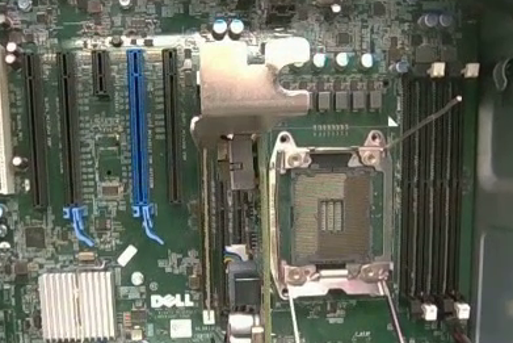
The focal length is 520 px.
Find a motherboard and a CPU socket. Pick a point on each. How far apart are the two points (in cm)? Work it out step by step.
Motherboard: at (152, 229), depth: about 31.8 cm
CPU socket: at (331, 195), depth: about 31.7 cm
Offset across the image: about 11.1 cm
Depth offset = 31.8 - 31.7 = 0.1 cm
Distance = sqrt(offset across the image^2 + depth offset^2) = sqrt(11.1^2 + 0.1^2) = 11.1 cm
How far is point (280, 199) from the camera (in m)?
0.317
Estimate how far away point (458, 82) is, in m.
0.310
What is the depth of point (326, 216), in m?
0.319
